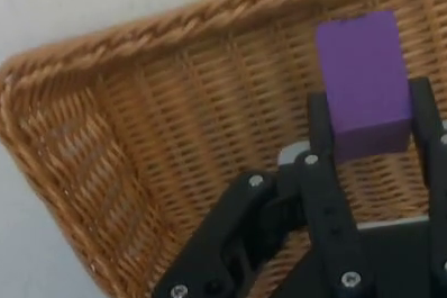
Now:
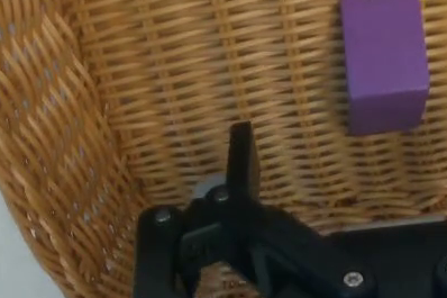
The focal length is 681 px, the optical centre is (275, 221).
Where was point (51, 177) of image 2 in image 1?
[100, 226]
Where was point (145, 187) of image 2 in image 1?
[174, 226]
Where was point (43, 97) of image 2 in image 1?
[90, 172]
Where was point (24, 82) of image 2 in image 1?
[75, 165]
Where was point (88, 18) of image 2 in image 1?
[118, 114]
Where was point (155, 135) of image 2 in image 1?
[175, 189]
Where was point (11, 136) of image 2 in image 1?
[70, 203]
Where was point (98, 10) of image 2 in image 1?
[123, 108]
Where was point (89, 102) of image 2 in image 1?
[125, 171]
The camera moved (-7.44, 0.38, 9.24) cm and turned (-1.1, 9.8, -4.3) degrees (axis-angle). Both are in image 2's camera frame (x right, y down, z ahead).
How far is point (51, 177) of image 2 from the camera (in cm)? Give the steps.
In image 1: (100, 226)
Lens distortion: small
With the camera's turn undone = (100, 226) rotated by (1.1, -9.8, 4.3) degrees = (-31, 194)
Disparity in x = -31 − 51 = -82 px
Pixels from centre = -31 − 275 = -306 px
Depth = (focal length × move right − pixels from centre × move ahead) / disparity = (681 × (-7.44) − (-306) × 9.24) / (-82) = (-5066.64 − (-2827.44)) / (-82) = -2239.2 / (-82) = 27.3 cm
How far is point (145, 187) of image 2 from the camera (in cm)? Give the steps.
In image 1: (174, 226)
Lens distortion: small
With the camera's turn undone = (174, 226) rotated by (1.1, -9.8, 4.3) degrees = (51, 200)
Disparity in x = 51 − 145 = -94 px
Pixels from centre = 51 − 275 = -224 px
Depth = (focal length × move right − pixels from centre × move ahead) / disparity = (681 × (-7.44) − (-224) × 9.24) / (-94) = (-5066.64 − (-2069.76)) / (-94) = -2996.88 / (-94) = 31.9 cm
